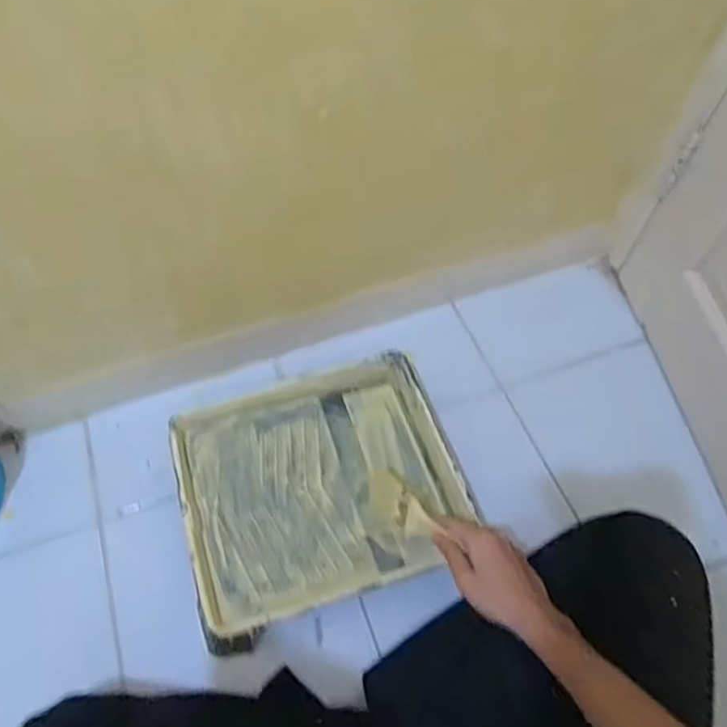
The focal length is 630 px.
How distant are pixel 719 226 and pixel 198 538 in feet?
2.40

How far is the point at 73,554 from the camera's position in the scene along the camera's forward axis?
0.83 metres

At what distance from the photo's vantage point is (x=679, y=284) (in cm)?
89.4

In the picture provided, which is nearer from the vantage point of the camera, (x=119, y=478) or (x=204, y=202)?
(x=204, y=202)

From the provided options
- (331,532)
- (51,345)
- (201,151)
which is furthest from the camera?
(331,532)

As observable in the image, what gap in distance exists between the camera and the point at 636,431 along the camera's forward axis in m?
1.00

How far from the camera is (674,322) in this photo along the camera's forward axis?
0.92 metres

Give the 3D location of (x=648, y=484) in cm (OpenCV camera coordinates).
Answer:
(39.0, 16.2, 97.6)

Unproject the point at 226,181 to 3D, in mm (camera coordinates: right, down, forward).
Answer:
(-147, -193, 638)

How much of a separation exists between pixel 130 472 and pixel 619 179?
78.2cm

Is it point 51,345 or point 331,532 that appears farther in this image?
point 331,532

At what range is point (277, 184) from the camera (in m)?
0.66

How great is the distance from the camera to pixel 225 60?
512 millimetres

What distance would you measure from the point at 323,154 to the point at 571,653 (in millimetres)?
514

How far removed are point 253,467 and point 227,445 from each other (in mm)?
45

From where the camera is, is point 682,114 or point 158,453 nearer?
point 682,114

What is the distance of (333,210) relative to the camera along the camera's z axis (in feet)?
2.28

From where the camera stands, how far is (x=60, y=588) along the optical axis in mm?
808

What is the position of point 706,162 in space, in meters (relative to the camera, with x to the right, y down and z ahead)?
(0.410, -0.250, 0.806)

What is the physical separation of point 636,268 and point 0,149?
85.7 cm

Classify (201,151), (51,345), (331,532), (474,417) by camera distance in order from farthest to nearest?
(474,417), (331,532), (51,345), (201,151)

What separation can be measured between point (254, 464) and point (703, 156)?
0.68 m

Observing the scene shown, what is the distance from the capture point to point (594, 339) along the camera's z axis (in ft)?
3.32
